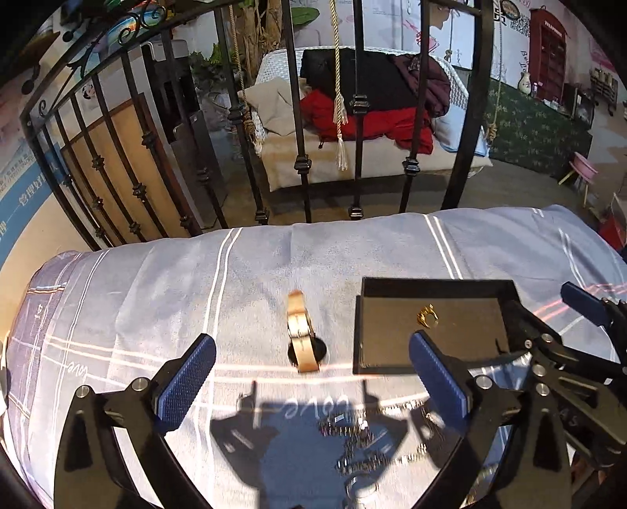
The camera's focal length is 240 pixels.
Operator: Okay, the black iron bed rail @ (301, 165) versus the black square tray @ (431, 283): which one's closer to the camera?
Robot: black square tray
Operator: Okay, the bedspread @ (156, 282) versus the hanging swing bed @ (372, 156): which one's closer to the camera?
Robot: bedspread
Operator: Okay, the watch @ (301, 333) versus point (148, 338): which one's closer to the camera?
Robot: watch @ (301, 333)
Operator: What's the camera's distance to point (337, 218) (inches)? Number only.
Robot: 43.0
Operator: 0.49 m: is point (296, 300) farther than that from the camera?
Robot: no
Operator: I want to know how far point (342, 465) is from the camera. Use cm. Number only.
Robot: 16.2
